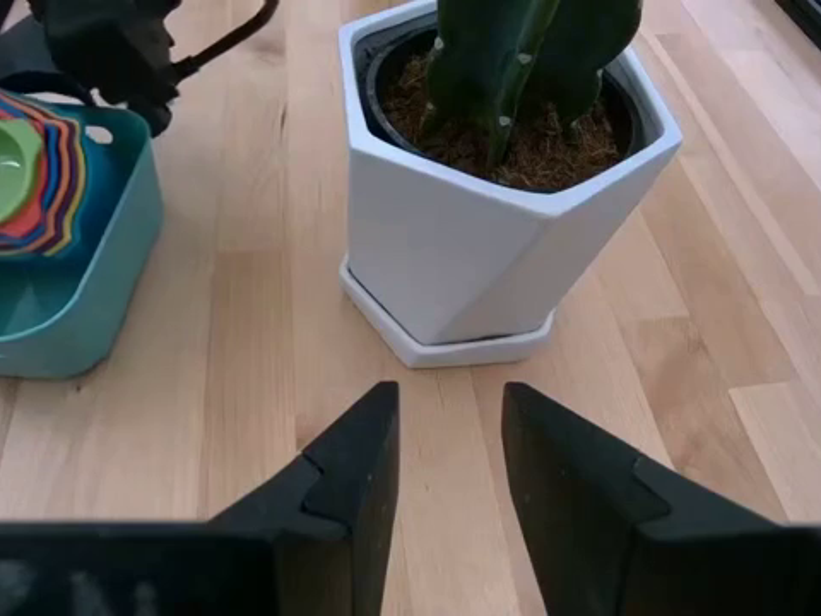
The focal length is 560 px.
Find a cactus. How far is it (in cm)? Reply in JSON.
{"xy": [519, 48], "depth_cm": 17.8}
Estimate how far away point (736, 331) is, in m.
0.327
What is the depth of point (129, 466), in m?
0.265
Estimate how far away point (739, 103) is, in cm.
44.9
